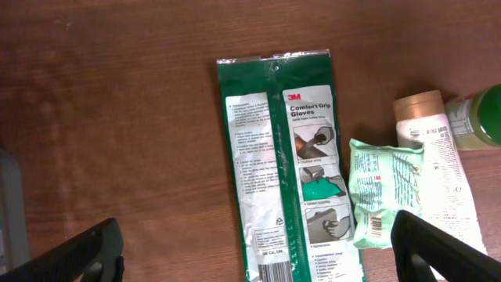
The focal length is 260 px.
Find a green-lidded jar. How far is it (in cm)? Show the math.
Pixel: (473, 110)
Endpoints: (473, 94), (473, 149)
Apparent size = 149 - 94 = 55 px
Real size ~ 6.1 cm
Distance = focal length * real size / apparent size = 260 * 6.1 / 55 = 28.8 cm
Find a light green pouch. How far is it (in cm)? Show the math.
Pixel: (385, 167)
Endpoints: (380, 247), (387, 146)
Apparent size = sqrt((387 - 380)**2 + (247 - 146)**2) = 101 px
Real size ~ 11.3 cm
Distance = focal length * real size / apparent size = 260 * 11.3 / 101 = 29.1 cm
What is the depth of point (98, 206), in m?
0.303
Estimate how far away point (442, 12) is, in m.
0.341
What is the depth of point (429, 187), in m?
0.276
